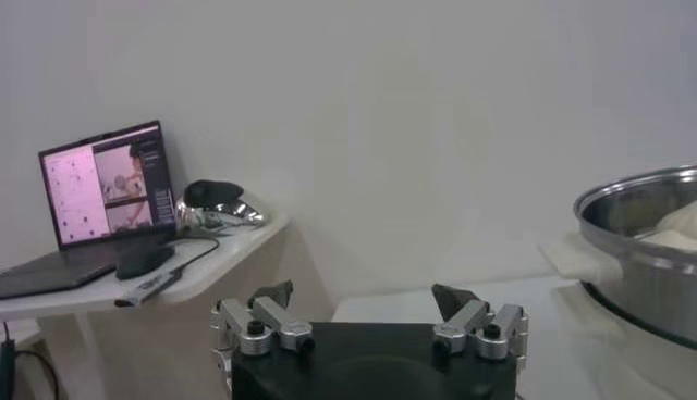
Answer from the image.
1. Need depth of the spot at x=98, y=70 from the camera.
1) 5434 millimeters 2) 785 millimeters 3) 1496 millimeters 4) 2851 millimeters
2
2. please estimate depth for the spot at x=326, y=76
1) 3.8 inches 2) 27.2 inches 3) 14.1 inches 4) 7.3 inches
2
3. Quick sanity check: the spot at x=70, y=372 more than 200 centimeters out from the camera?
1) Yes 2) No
2
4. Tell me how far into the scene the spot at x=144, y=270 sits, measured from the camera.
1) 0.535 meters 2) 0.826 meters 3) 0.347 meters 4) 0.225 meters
1
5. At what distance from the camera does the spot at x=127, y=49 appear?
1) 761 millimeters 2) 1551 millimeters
1
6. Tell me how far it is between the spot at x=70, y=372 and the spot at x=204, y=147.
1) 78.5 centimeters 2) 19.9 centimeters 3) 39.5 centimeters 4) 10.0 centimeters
1
